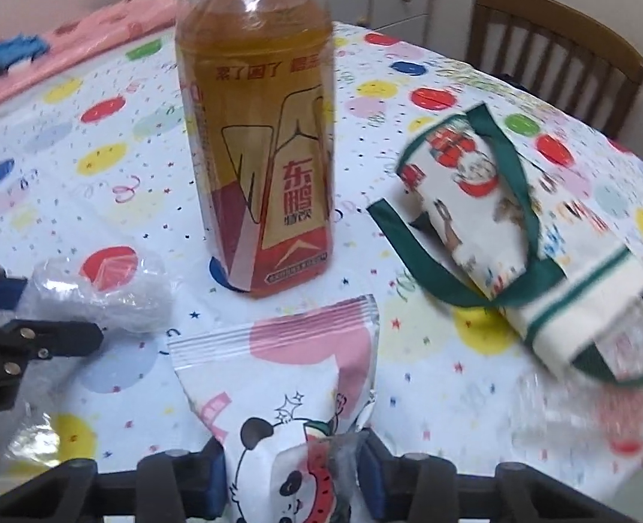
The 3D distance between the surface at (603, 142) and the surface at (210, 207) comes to 41.7 cm.
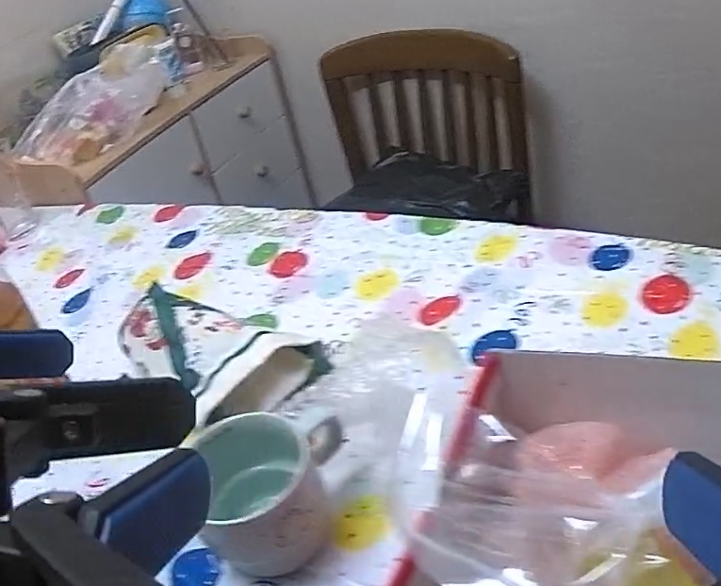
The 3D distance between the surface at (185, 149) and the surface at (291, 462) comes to 92.7 cm.
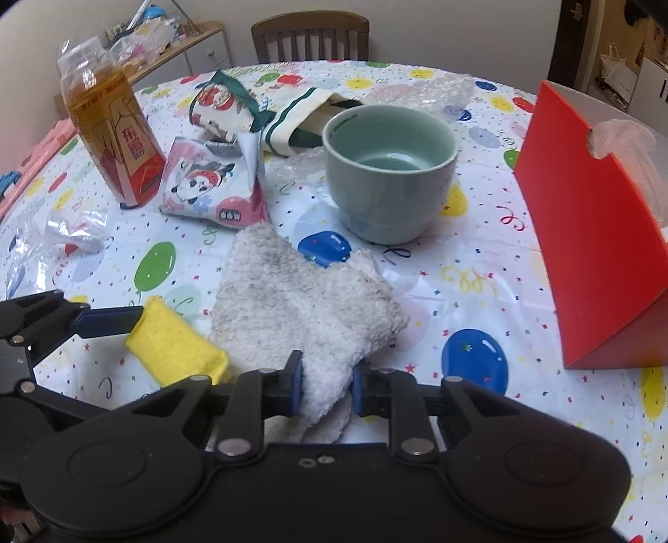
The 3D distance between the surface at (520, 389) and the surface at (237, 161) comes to 27.6 cm.
